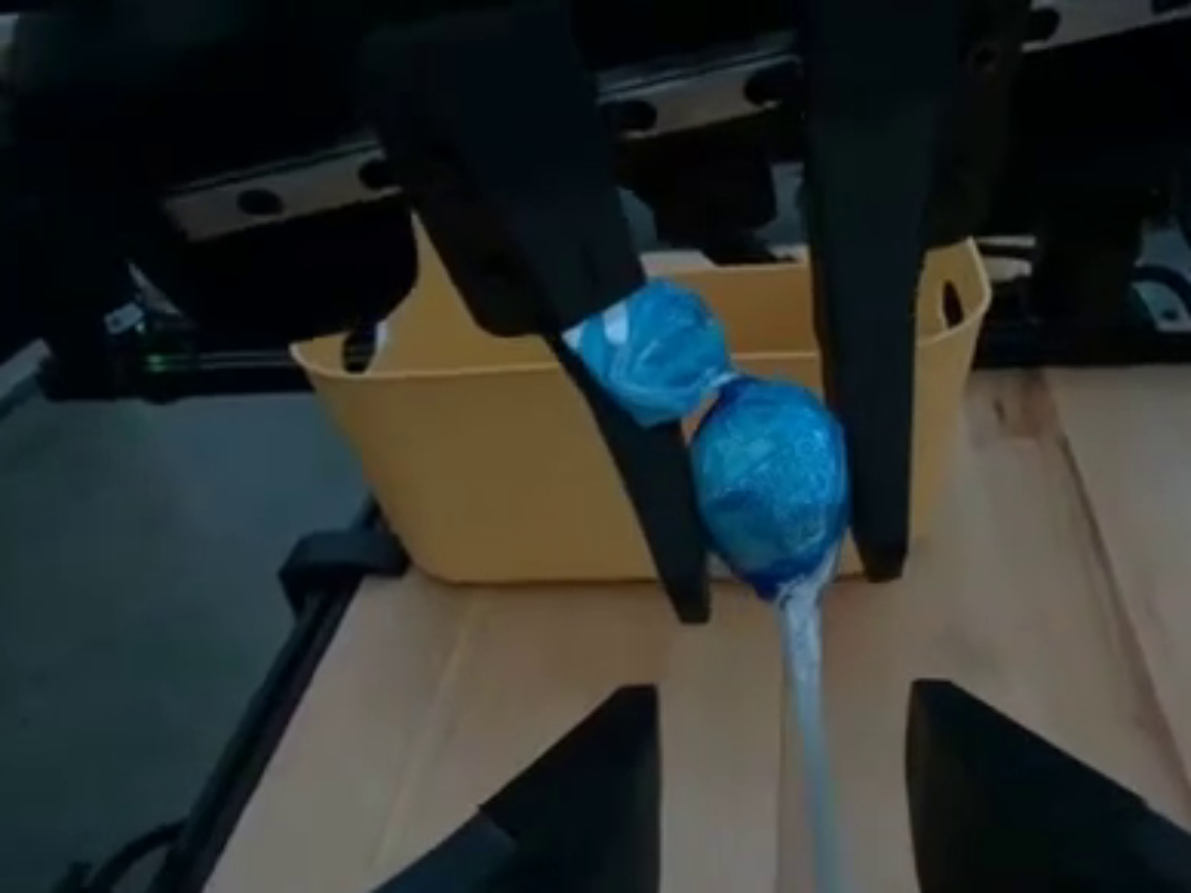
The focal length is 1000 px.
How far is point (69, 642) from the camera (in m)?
1.74
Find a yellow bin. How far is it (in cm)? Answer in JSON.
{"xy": [461, 412], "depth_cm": 37.6}
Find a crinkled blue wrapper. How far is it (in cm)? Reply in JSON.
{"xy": [768, 452], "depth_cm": 11.5}
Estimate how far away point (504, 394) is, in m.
0.37
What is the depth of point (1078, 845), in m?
0.07
